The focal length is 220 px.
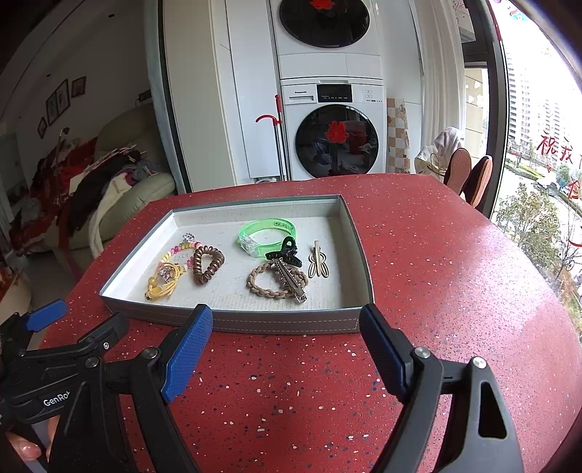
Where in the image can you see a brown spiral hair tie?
(207, 263)

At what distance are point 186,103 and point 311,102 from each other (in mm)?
668

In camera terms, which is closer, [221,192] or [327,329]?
[327,329]

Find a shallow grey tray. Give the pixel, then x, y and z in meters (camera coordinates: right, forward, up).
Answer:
(284, 322), at (-0.001, 0.170, -0.058)

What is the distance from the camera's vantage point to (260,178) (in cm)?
139.4

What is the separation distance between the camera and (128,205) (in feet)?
2.665

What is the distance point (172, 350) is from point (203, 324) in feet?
0.093

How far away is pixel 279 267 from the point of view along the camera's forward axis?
23.4cm

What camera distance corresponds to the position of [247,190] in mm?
484

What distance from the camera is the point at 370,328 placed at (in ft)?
0.317

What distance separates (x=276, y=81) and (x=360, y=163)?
2.280 ft

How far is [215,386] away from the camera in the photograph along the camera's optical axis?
147mm

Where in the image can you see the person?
[27, 449]

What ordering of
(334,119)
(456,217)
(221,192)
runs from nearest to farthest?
1. (456,217)
2. (221,192)
3. (334,119)

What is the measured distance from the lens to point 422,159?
2.760 feet

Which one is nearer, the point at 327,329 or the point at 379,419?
the point at 379,419

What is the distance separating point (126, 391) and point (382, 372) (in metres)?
0.104

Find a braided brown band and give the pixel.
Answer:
[273,283]

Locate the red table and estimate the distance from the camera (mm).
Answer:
(455, 291), 190 mm

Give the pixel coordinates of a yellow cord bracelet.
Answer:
(162, 280)

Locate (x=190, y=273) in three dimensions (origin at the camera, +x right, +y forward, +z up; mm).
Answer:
(-117, 259, -30)

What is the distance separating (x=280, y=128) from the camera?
0.998 m

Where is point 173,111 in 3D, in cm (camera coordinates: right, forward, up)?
(-55.8, 86.4, 68.3)
